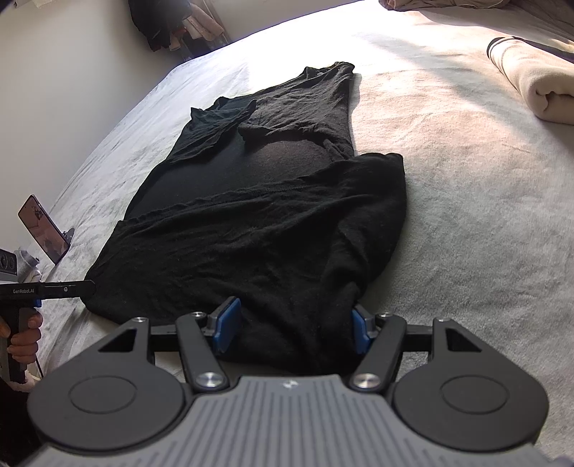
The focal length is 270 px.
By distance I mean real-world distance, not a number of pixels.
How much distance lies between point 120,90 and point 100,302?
2.241 m

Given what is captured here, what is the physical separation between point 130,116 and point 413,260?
57.69 inches

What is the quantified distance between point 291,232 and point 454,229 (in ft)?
0.361

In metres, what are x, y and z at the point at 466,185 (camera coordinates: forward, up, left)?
(0.161, 0.039, -0.129)

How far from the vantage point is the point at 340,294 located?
0.465ft

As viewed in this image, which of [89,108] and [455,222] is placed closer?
[455,222]

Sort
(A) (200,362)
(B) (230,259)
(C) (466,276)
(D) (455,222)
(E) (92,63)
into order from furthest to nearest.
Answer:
(E) (92,63) > (B) (230,259) > (D) (455,222) > (C) (466,276) > (A) (200,362)

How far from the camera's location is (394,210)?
163mm

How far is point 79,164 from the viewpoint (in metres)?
1.406

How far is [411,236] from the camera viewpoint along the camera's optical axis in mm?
157

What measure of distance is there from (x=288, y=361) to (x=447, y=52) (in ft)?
1.483

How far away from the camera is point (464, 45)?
27.8 centimetres

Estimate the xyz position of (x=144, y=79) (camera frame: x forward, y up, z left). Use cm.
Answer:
(183.4, 142.8, 130.5)

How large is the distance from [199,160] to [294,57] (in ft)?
1.203

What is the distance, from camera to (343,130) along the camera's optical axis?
236mm

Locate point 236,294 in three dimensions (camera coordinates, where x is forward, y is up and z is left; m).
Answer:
(0.179, -0.038, 0.036)

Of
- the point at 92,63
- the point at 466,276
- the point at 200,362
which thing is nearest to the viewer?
the point at 200,362

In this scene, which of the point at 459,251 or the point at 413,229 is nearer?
the point at 459,251

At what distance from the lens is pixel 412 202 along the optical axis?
0.171 meters

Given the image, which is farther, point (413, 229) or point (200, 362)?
point (413, 229)

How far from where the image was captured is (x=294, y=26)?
851 mm

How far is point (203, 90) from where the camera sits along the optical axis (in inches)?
25.86

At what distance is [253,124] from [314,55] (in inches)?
11.09
